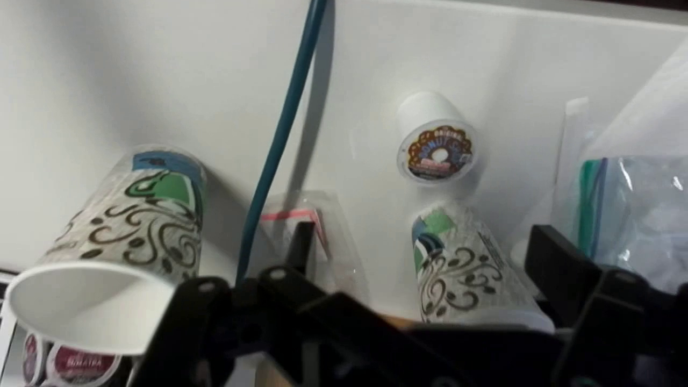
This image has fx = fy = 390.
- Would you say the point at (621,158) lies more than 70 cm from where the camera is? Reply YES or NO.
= NO.
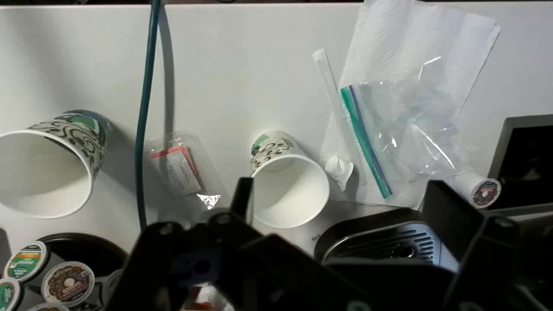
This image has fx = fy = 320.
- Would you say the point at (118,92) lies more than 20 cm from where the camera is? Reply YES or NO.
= YES.
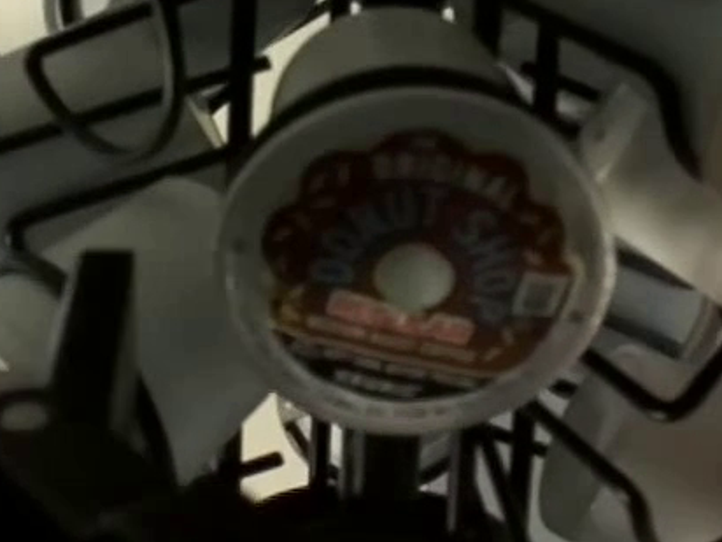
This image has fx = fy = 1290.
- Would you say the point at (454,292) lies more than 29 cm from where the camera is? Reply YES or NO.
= NO.
